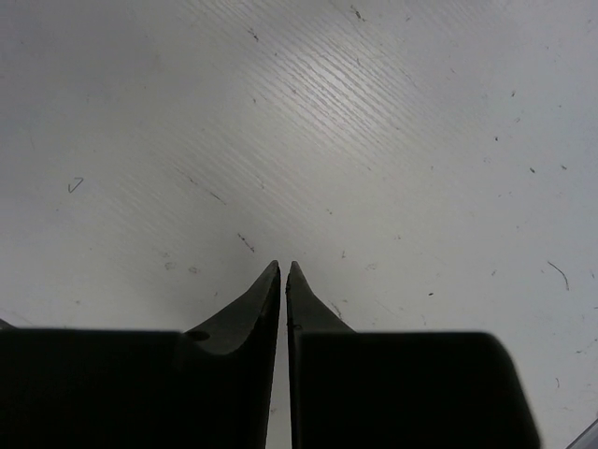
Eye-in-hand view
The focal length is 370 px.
Question: Quick one: depth of the point at (202, 79)?
Options: 21.6 centimeters | 4.5 centimeters | 47.5 centimeters | 9.8 centimeters
Answer: 21.6 centimeters

Question: Check which of the point at (486, 260) and the point at (131, 21) is farther from the camera.
Options: the point at (486, 260) | the point at (131, 21)
Answer: the point at (486, 260)

Question: distance camera the point at (572, 129)
Options: 23.6 centimeters | 35.8 centimeters | 54.4 centimeters
Answer: 23.6 centimeters

Question: which one closer to camera, the point at (421, 96) or the point at (196, 337)?
Options: the point at (421, 96) | the point at (196, 337)
Answer: the point at (196, 337)

Question: Is the gap between the camera and the point at (326, 66) smaller than 50 centimeters?
Options: No | Yes
Answer: Yes

